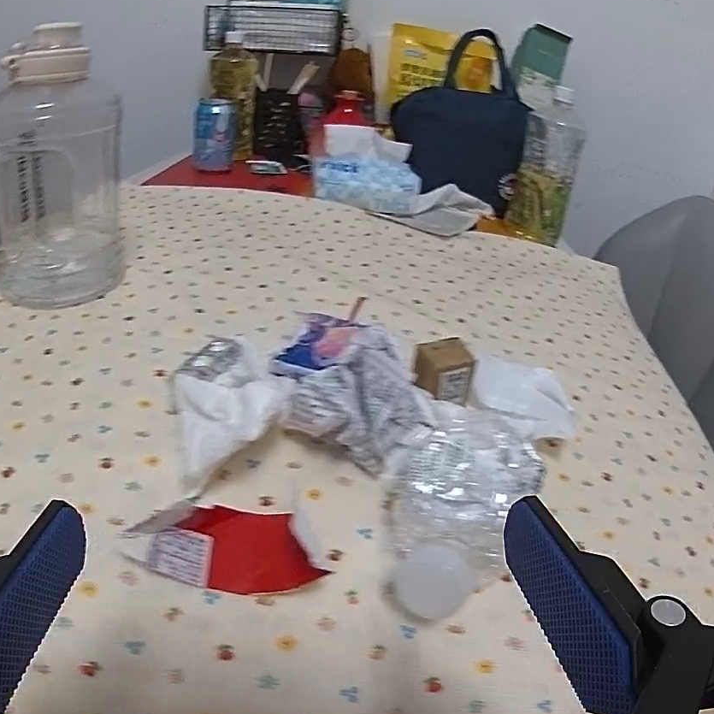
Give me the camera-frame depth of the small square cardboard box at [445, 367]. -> 301 mm
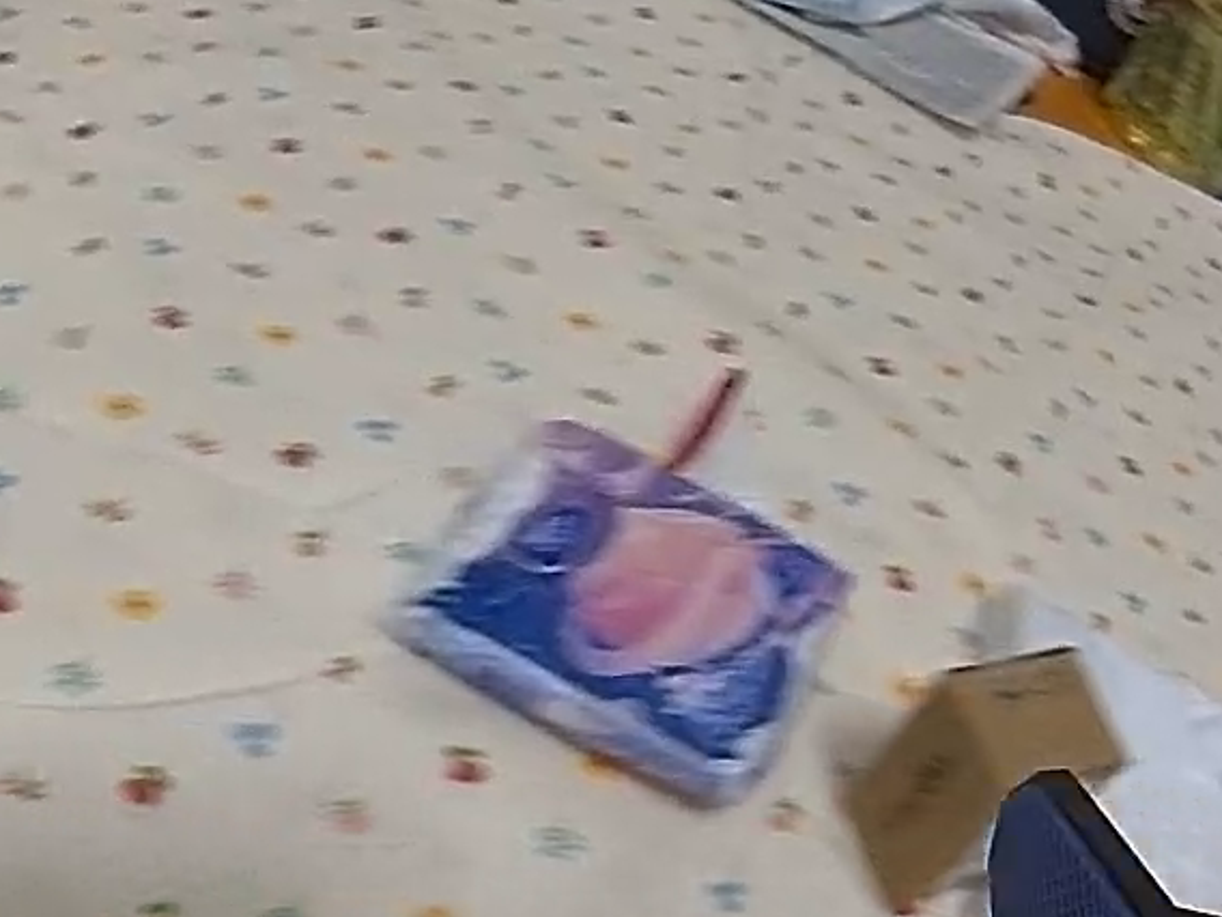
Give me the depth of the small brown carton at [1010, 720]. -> 207 mm
